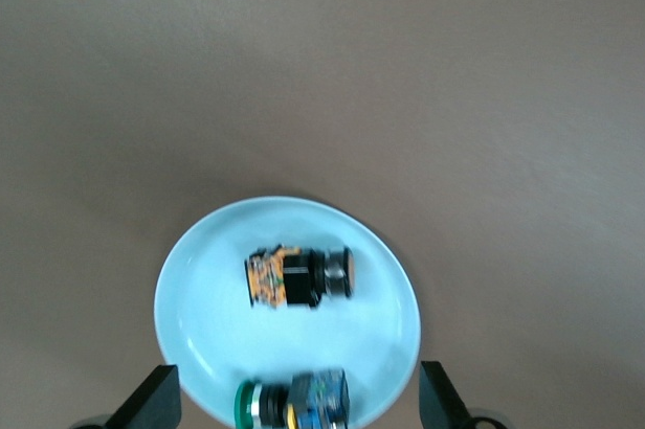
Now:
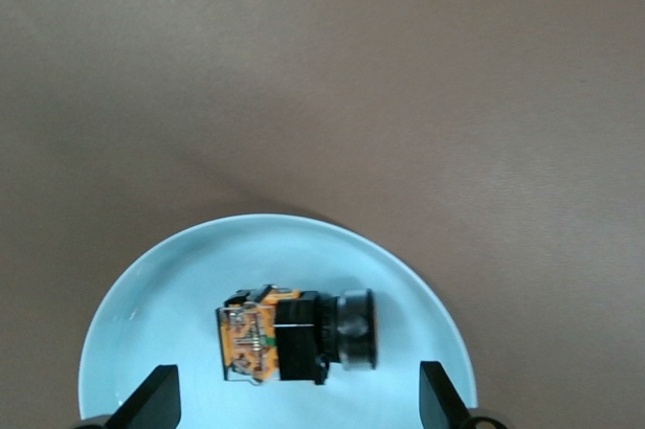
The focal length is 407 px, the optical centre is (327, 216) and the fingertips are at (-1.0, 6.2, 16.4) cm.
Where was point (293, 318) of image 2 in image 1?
[295, 267]
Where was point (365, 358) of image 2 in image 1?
[343, 292]
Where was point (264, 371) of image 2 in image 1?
[277, 301]
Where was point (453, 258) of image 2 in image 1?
[406, 225]
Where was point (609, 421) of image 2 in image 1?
[534, 335]
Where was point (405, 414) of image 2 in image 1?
[373, 329]
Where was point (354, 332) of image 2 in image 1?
[335, 276]
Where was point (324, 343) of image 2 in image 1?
[315, 282]
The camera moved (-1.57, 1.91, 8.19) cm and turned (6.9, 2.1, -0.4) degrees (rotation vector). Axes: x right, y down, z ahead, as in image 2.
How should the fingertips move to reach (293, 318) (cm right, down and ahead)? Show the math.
In image 1: (295, 267)
Lens distortion: small
Without the rotation = (295, 267) rotated by (-6.9, -2.1, 0.4) degrees = (278, 318)
Disparity in x = 278 - 293 = -15 px
Pixels from centre = 278 - 327 = -49 px
Depth = (focal length × move right - pixels from centre × move ahead) / disparity = (407 × (-1.57) - (-49) × 8.19) / (-15) = (-638.99 - (-401.31)) / (-15) = -237.68 / (-15) = 15.8 cm
Right of the camera = (x - centre x) × depth / focal length = (293 - 327) × 15.8 / 407 = -1.3 cm
Down from the camera = (y - centre y) × depth / focal length = (318 - 216) × 15.8 / 407 = 4.0 cm
From the fingertips = (right, down, depth) - fingertips = (-1.3, 4.0, 15.8) - (-1.0, 6.2, 16.4) = (-0.3, -2.2, -0.6) cm
Between the fingers? no
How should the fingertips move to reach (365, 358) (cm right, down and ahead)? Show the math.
In image 1: (343, 292)
Lens distortion: small
Without the rotation = (343, 292) rotated by (-6.9, -2.1, 0.4) degrees = (328, 344)
Disparity in x = 328 - 365 = -37 px
Pixels from centre = 328 - 327 = 1 px
Depth = (focal length × move right - pixels from centre × move ahead) / disparity = (407 × (-1.57) - 1 × 8.19) / (-37) = (-638.99 - 8.19) / (-37) = -647.18 / (-37) = 17.5 cm
Right of the camera = (x - centre x) × depth / focal length = (365 - 327) × 17.5 / 407 = 1.6 cm
Down from the camera = (y - centre y) × depth / focal length = (358 - 216) × 17.5 / 407 = 6.1 cm
From the fingertips = (right, down, depth) - fingertips = (1.6, 6.1, 17.5) - (-1.0, 6.2, 16.4) = (2.6, -0.1, 1.1) cm
Between the fingers? maybe
